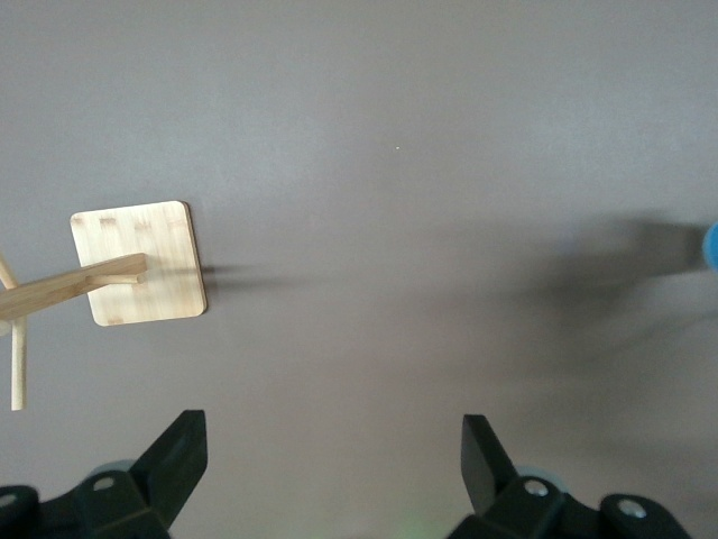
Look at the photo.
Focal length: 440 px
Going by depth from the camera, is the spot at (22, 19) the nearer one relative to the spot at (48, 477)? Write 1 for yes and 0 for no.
1
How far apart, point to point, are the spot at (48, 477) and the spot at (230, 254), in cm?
46.7
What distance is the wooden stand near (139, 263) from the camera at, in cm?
57.4
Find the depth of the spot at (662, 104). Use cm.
55.5
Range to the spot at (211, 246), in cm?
59.8
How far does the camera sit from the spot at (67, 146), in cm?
57.6
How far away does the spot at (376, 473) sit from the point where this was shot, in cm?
66.2
